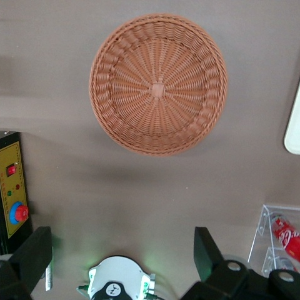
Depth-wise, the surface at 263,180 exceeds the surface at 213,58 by 12.0 cm.
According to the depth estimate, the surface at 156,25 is 49.7 cm from the camera.
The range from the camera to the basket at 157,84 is 55.2 cm.
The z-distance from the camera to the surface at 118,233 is 69.1 cm.
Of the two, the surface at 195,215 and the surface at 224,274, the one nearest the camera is the surface at 224,274.
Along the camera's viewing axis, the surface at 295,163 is 59.9 cm out.
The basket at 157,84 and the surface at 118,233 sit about 42.8 cm from each other.
